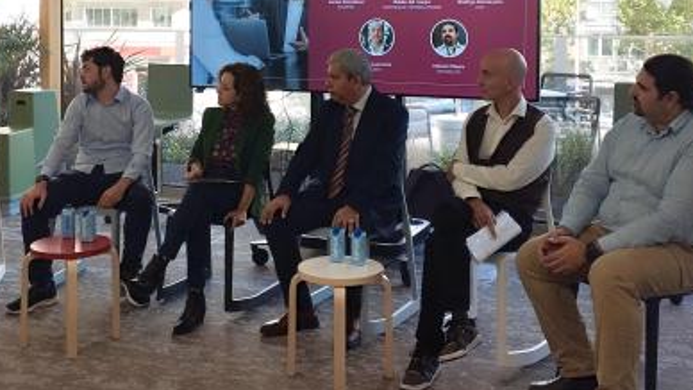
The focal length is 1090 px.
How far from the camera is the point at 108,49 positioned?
4.94 meters

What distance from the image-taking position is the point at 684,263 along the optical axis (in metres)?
3.46

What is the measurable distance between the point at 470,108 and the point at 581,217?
2.57 m

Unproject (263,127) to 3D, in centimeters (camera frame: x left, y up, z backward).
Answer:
(36, 29, -467)

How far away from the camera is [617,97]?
5.55 m

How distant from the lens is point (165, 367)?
3.99 meters

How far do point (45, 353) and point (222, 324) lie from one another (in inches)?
29.2

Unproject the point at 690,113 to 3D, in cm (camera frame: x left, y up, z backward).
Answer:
(-109, 26, -350)

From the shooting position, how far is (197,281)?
14.9ft

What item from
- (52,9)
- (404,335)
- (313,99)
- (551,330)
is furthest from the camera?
(52,9)

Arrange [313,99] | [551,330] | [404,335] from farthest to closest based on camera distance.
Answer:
1. [313,99]
2. [404,335]
3. [551,330]

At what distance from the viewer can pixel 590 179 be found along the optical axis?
12.3 feet

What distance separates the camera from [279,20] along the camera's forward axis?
5570 millimetres

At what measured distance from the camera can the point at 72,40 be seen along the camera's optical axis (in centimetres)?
770

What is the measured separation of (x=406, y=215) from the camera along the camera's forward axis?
4.64 metres

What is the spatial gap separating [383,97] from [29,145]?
3394 millimetres

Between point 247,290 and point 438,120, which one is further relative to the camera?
point 438,120

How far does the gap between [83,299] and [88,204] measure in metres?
0.45

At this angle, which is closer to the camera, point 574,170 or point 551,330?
point 551,330

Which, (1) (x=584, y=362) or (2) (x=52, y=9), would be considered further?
(2) (x=52, y=9)

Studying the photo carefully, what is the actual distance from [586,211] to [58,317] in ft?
7.43

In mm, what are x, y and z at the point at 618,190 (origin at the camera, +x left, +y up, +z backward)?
(-900, 16, -3643)

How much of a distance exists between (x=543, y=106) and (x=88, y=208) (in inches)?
105
